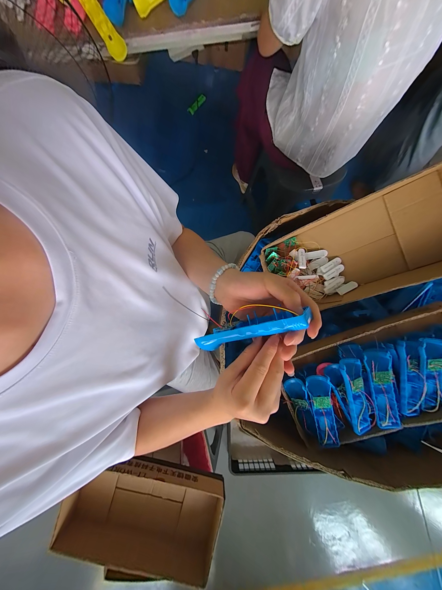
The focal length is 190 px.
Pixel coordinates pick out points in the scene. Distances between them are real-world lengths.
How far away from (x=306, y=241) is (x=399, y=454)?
2.013 feet

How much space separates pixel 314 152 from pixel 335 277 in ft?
1.509

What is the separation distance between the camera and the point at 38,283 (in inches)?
5.49

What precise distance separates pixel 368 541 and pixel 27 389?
2.149 meters

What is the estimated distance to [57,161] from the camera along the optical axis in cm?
15.8

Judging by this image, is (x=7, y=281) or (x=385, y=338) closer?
(x=7, y=281)

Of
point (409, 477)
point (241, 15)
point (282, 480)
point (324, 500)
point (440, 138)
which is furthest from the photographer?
point (282, 480)

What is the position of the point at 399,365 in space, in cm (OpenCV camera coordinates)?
(40.7, 16.0, 42.4)

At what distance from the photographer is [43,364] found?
15.2 cm

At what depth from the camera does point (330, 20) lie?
420mm

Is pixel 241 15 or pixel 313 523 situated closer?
pixel 241 15

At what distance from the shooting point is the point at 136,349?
0.789 feet

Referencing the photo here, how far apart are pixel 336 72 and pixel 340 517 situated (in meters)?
2.219

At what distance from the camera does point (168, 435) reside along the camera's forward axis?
11.92 inches

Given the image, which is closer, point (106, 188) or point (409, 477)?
point (106, 188)

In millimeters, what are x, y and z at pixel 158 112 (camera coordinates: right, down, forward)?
(-487, -1431, 1463)

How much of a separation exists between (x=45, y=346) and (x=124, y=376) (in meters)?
0.097

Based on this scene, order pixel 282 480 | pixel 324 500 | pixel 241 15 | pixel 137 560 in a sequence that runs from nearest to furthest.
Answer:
pixel 137 560
pixel 241 15
pixel 324 500
pixel 282 480

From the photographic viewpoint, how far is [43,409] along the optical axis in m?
0.158

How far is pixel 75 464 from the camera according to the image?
198 millimetres

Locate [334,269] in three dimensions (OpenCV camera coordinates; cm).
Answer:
(32.0, -7.2, 52.6)

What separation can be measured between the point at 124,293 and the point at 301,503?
6.593 ft

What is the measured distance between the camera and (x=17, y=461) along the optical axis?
5.83 inches
